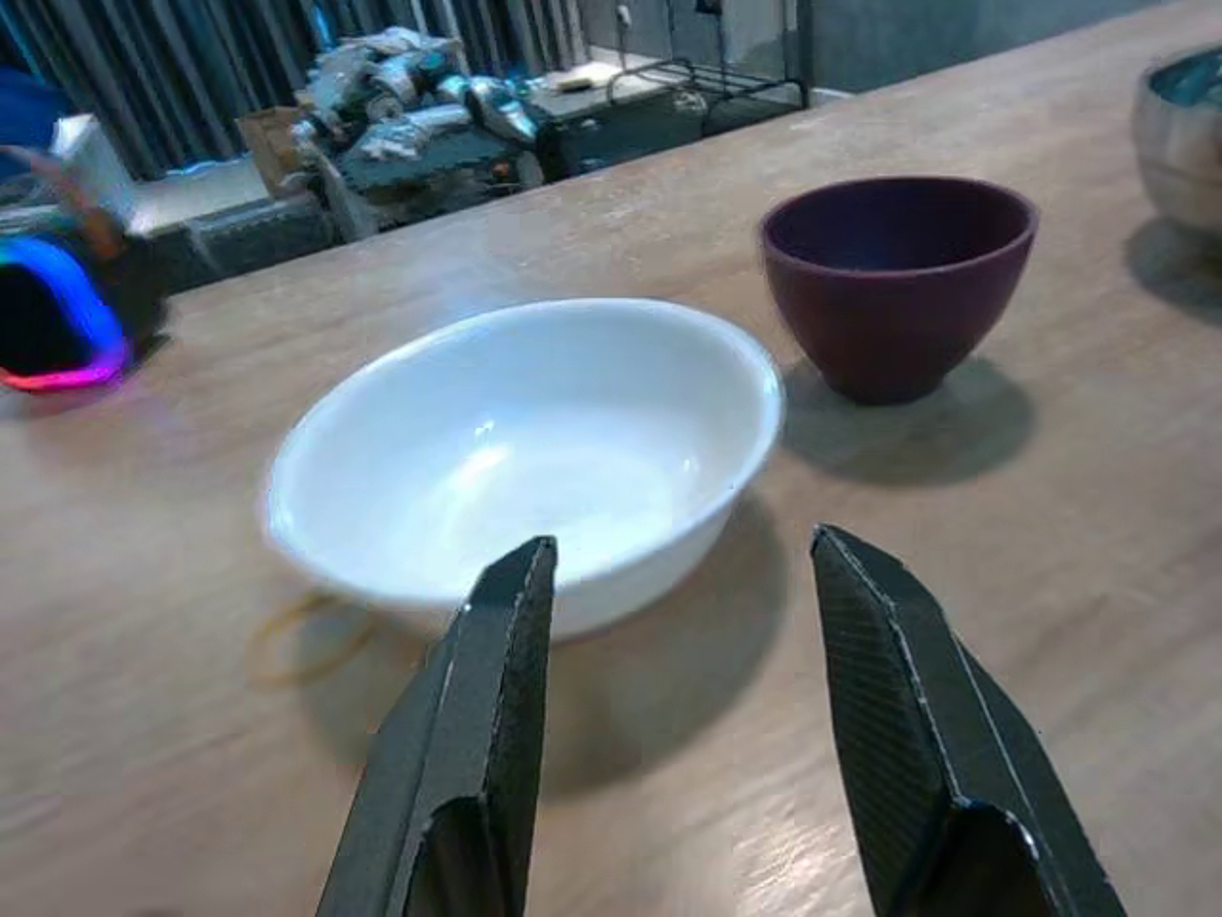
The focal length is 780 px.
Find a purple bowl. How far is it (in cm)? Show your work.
Location: (898, 279)
Opposite edges: (772, 290), (1014, 290)
Apparent size = 1014 - 772 = 242 px
Actual size ≈ 8.1 cm
Distance from the camera = focal length · actual size / apparent size = 780 · 8.1 / 242 = 26.1 cm
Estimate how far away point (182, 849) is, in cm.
18.8
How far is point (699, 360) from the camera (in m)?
0.270
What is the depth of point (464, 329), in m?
0.287
